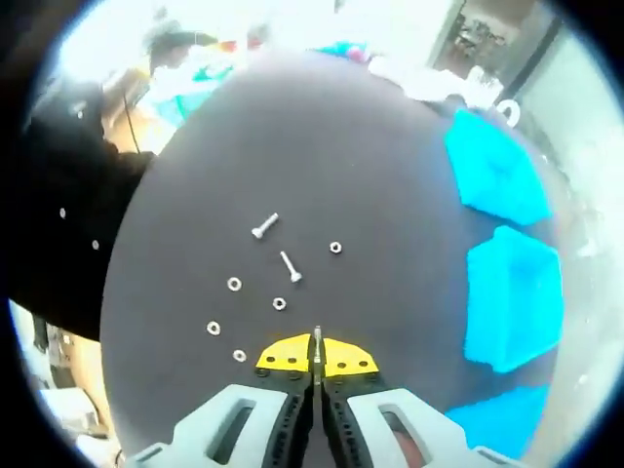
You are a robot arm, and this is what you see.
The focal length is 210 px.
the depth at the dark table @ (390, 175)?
The dark table @ (390, 175) sits about 18.8 centimeters away.
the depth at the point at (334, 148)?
The point at (334, 148) sits about 19.2 centimeters away.
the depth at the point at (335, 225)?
The point at (335, 225) sits about 16.6 centimeters away.
